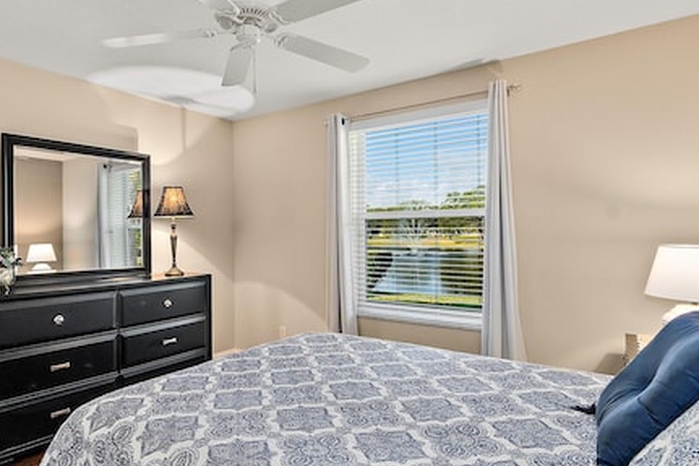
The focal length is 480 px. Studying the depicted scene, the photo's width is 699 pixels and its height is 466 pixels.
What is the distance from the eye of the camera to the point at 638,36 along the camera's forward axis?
115 inches

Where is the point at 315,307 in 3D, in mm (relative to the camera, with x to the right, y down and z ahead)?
(-318, 668, 4236)

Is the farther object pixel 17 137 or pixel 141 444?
pixel 17 137

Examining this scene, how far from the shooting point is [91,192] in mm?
3467

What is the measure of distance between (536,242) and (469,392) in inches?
64.7

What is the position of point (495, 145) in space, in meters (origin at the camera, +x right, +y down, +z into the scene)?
(0.97, -0.59, 3.29)

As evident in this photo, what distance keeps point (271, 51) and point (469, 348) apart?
2464mm

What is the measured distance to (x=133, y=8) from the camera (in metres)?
2.38

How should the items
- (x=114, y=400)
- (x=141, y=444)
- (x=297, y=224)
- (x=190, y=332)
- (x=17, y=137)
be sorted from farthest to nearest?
1. (x=297, y=224)
2. (x=190, y=332)
3. (x=17, y=137)
4. (x=114, y=400)
5. (x=141, y=444)

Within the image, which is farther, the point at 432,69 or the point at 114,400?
the point at 432,69

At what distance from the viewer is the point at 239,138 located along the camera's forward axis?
473 centimetres

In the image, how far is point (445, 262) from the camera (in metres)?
3.72

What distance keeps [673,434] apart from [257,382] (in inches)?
55.1

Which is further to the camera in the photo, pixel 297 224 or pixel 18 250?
pixel 297 224

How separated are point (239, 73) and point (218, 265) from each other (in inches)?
102

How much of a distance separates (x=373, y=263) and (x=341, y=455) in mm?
2754

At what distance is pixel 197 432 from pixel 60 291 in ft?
6.36

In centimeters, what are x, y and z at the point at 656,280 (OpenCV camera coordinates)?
(152, 24, 252)

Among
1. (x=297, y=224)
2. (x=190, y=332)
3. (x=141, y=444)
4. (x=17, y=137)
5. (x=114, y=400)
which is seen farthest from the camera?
(x=297, y=224)

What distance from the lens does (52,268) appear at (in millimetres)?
3209

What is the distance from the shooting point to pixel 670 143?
112 inches

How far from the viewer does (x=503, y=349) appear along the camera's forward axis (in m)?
3.22

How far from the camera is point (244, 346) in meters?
4.66
